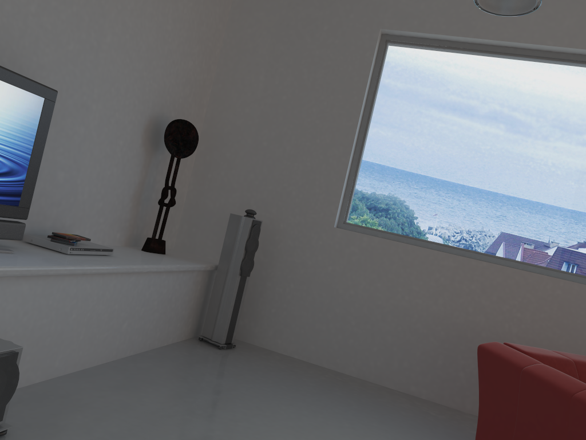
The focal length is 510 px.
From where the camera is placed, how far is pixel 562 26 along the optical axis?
405cm

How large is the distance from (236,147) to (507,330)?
2.84 meters

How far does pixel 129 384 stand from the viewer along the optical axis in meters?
2.99

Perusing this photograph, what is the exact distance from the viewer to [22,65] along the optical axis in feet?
9.51

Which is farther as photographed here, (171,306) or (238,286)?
(238,286)

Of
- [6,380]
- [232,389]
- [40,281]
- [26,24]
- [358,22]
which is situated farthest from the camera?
[358,22]

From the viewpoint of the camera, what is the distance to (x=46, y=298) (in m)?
2.64

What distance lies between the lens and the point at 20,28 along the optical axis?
2839mm

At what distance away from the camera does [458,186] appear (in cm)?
431

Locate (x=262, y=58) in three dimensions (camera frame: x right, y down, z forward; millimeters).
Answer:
(-290, -1529, 4801)

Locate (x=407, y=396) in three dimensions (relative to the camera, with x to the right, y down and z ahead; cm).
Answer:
(93, 142, 411)

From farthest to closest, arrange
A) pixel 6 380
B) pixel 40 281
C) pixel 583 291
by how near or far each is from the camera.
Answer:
1. pixel 583 291
2. pixel 40 281
3. pixel 6 380

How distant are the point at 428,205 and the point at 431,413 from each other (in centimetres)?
167

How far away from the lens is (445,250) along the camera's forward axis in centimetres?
427

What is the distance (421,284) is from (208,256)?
1.97 meters

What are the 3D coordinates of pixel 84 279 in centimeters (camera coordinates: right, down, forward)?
(-119, 34, 289)

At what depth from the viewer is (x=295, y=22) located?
4.73 metres

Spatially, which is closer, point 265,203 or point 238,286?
point 238,286

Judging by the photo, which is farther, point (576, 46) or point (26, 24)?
point (576, 46)

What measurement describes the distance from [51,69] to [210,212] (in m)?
2.05

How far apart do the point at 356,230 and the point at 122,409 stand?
2.53m

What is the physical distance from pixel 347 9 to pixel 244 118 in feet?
4.45

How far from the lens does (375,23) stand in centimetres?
450
